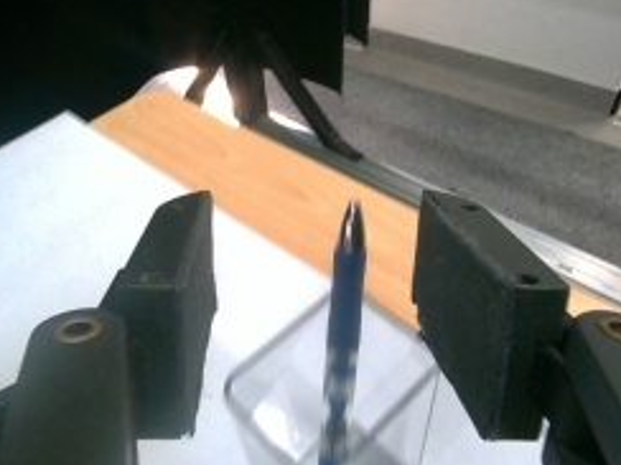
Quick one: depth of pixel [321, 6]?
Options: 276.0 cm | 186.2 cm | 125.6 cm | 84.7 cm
125.6 cm
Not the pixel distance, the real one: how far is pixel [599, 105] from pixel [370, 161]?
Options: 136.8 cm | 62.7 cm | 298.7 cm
62.7 cm
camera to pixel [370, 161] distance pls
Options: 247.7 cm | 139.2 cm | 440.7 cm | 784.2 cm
139.2 cm
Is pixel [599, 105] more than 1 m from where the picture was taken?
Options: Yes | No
Yes
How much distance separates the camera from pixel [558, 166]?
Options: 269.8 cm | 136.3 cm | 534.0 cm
136.3 cm
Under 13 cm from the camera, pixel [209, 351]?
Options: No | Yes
No
